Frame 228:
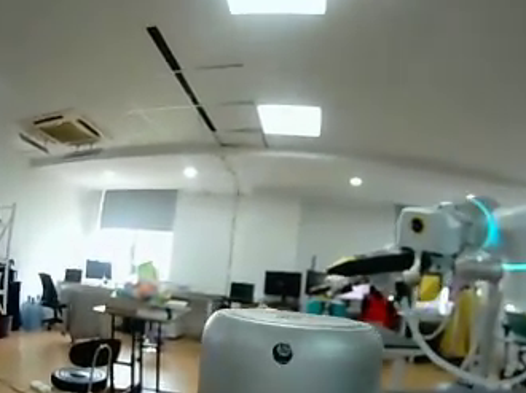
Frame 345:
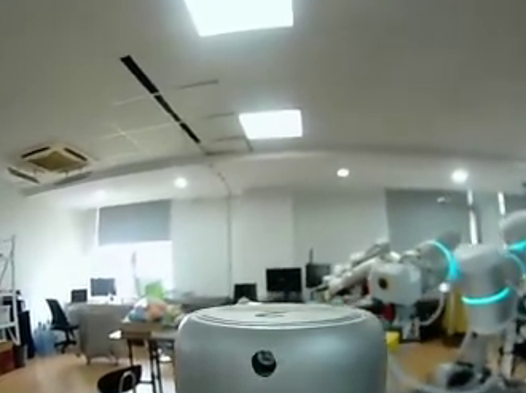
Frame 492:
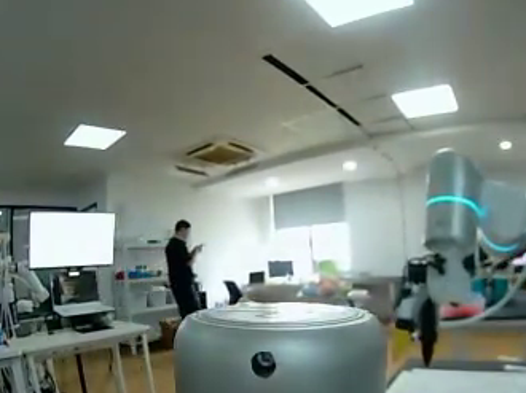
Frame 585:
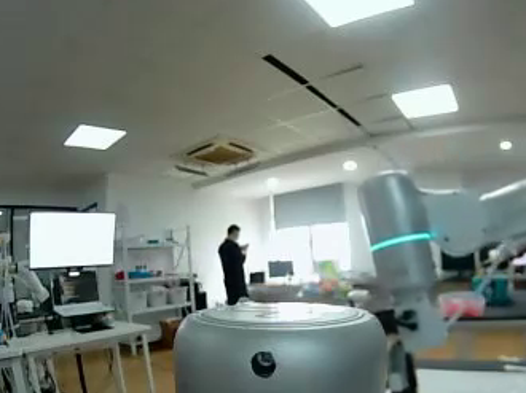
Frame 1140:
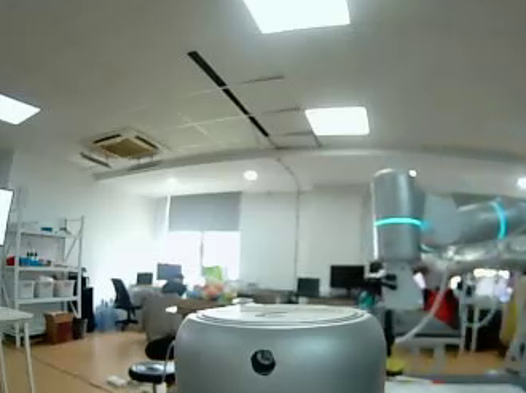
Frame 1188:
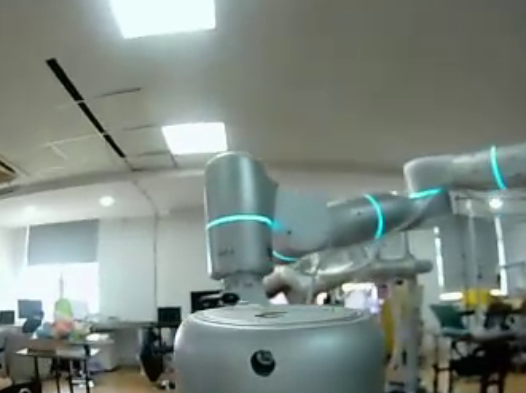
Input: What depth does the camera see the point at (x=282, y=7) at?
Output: roughly 5.9 feet
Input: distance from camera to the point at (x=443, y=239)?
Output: roughly 14.0 feet
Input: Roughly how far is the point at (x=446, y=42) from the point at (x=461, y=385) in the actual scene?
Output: roughly 9.8 feet
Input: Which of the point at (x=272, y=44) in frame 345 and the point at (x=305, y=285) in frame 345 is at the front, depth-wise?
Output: the point at (x=272, y=44) in frame 345
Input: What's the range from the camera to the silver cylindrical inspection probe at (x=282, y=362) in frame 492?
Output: roughly 0.2 feet
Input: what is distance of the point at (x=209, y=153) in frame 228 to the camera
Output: roughly 13.7 feet
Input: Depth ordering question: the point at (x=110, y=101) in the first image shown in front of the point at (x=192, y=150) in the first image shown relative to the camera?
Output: yes
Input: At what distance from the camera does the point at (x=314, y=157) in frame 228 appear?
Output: roughly 13.2 feet
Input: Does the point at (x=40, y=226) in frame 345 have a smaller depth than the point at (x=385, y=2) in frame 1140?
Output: no
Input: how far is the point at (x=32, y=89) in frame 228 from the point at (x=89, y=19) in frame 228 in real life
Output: roughly 4.3 feet
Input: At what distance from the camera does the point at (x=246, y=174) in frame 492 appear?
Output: roughly 17.3 feet
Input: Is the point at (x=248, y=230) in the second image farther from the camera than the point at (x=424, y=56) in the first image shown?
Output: yes
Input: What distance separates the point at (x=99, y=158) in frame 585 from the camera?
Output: roughly 13.6 feet
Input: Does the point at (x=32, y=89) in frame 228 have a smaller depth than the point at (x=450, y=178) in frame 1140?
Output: yes
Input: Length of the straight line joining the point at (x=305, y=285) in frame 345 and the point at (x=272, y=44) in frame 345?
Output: roughly 11.3 feet
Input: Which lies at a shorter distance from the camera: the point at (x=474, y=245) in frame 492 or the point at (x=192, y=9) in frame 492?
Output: the point at (x=474, y=245) in frame 492
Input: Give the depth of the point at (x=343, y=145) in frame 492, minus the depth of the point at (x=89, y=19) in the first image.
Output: 7.9 feet
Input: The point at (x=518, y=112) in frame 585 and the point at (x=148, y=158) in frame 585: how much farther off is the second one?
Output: roughly 4.9 feet
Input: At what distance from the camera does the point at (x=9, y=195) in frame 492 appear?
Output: roughly 14.4 feet
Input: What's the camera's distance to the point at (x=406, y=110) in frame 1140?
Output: roughly 10.1 feet
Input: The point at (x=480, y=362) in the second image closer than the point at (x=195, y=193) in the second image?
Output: yes
